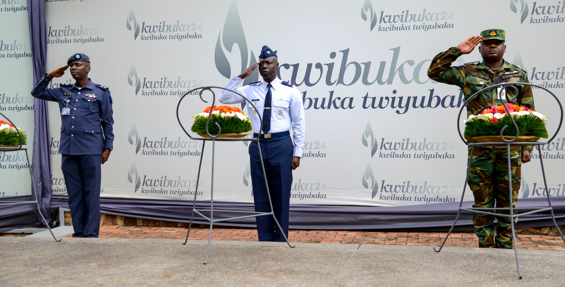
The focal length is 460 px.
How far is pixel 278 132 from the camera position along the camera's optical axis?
3.85 metres

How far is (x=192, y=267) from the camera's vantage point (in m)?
2.43

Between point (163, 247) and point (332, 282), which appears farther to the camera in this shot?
point (163, 247)

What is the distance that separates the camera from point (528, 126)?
2416 millimetres

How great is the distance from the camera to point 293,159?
3.94 metres

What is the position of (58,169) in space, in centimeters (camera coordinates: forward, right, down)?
(571, -281, 33)

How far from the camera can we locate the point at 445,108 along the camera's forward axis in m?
4.84

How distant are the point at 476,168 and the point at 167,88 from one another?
3.59m

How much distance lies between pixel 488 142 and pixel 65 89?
363 cm

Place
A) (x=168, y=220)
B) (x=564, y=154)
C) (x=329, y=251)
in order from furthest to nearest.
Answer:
(x=168, y=220) > (x=564, y=154) > (x=329, y=251)

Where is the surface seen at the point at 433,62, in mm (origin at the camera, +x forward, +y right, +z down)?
(3439, 1137, -608)

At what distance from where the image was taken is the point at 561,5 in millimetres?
4527

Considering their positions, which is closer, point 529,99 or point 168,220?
point 529,99

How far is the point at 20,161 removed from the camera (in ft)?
18.8

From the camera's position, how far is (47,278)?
2.26 metres

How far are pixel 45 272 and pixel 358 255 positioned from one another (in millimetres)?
1689

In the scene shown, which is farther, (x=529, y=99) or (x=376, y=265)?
(x=529, y=99)

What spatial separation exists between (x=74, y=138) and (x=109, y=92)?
54 cm

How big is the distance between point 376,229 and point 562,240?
1801mm

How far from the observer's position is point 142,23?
549 centimetres

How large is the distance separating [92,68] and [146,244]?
3.38 meters

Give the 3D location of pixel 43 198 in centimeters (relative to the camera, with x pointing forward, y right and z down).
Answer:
(565, -296, 68)

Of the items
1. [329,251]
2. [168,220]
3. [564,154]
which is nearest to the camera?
[329,251]
